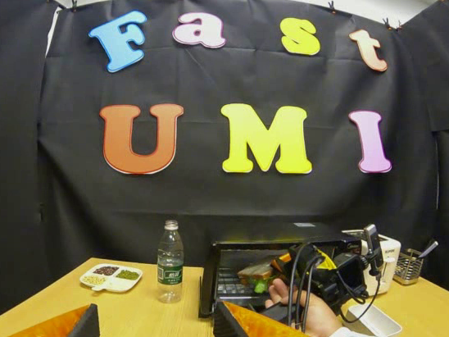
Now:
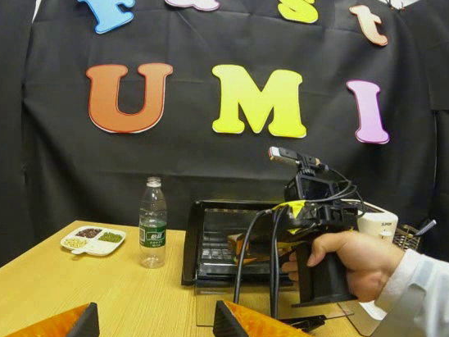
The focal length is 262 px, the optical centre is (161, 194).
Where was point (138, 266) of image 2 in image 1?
[156, 301]
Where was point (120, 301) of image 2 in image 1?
[141, 332]
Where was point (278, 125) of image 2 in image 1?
[284, 162]
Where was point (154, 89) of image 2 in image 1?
[166, 130]
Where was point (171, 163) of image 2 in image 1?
[184, 203]
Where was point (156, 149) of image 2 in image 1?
[170, 189]
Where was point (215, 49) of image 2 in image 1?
[223, 87]
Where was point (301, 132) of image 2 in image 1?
[306, 168]
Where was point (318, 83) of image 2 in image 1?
[321, 117]
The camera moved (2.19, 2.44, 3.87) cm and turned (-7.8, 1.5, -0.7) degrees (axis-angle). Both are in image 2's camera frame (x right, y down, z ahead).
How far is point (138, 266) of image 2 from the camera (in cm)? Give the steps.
Same point in image 1: (156, 301)
Lens distortion: too large to triangulate
Depth ≈ 54.6 cm
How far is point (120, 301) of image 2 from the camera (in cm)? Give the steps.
Same point in image 1: (141, 332)
Lens distortion: too large to triangulate
Depth ≈ 41.8 cm
